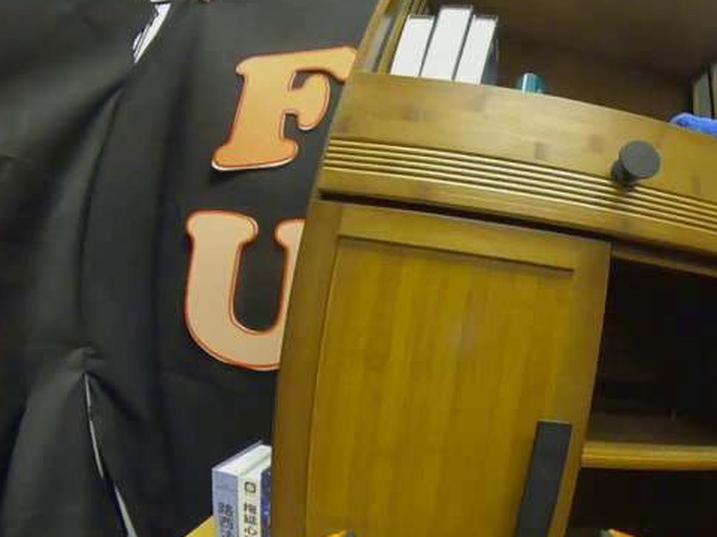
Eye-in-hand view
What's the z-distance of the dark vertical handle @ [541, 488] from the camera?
33.9 cm
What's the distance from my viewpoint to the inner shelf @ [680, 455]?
36.0 cm
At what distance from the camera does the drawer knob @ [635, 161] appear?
35.5 cm
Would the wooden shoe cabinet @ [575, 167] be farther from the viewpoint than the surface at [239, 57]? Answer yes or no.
no
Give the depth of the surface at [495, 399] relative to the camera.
38.6 cm
